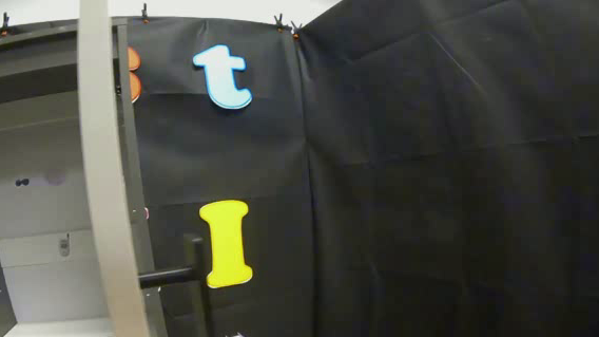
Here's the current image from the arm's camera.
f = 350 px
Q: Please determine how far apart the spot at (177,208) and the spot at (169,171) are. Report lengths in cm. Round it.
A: 13 centimeters.
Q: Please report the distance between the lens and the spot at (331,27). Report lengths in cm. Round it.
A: 120 centimeters.
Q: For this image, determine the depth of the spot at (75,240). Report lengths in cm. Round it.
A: 61 centimeters.
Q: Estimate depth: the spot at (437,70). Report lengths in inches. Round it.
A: 34 inches.
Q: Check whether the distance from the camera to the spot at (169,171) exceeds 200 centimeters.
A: No.
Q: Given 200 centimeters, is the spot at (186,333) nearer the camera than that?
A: Yes.
